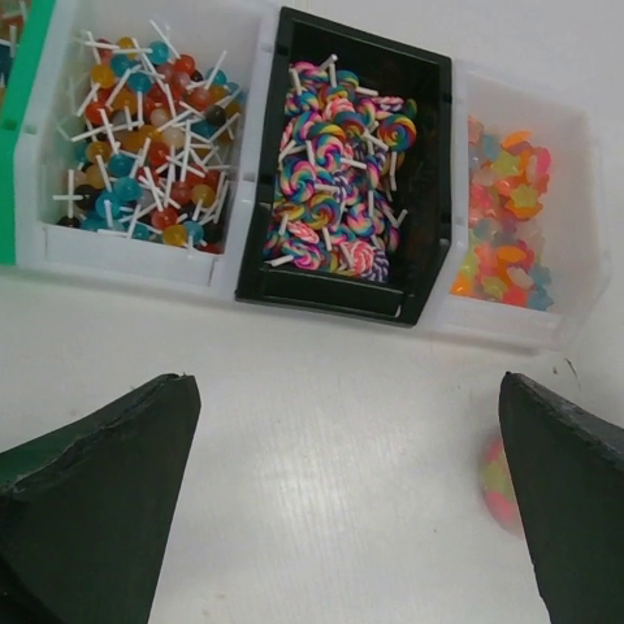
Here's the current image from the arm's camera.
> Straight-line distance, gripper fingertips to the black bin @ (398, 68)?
about 0.31 meters
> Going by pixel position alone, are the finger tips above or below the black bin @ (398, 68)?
below
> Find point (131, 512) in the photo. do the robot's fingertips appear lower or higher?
higher
